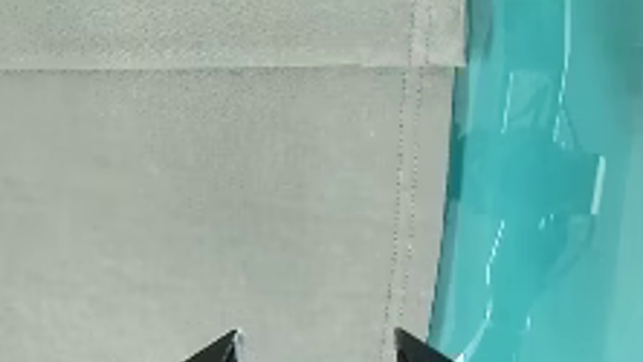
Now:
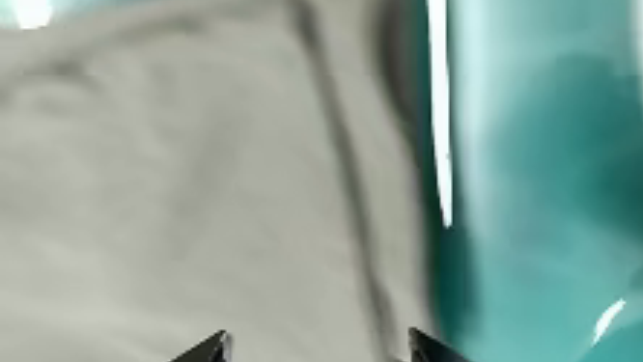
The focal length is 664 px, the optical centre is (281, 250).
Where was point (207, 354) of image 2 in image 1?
on the gripper
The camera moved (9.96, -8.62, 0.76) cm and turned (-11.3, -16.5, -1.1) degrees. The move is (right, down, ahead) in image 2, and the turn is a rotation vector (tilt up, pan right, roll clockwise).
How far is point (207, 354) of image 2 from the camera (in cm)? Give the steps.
Match in image 1: it moves with the camera, so can't triangulate
Depth ≈ 14.8 cm
